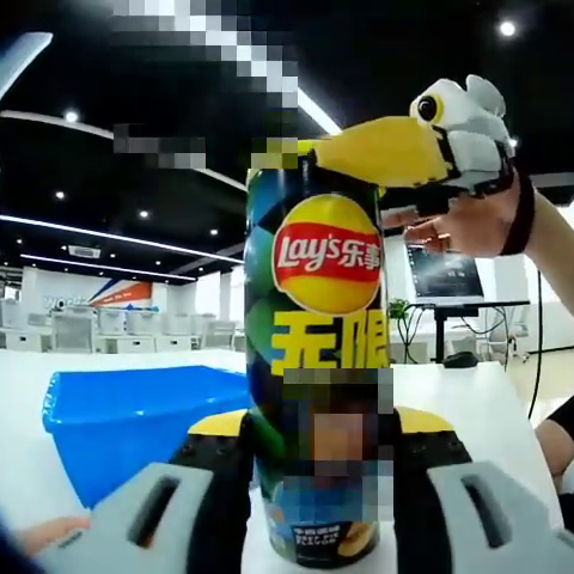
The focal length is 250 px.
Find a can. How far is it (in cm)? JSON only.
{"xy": [316, 295], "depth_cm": 8.6}
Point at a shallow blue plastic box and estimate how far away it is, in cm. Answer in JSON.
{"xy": [146, 425], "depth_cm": 12.0}
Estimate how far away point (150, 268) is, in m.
5.349
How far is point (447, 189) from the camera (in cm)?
15.4
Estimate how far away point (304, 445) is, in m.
0.079
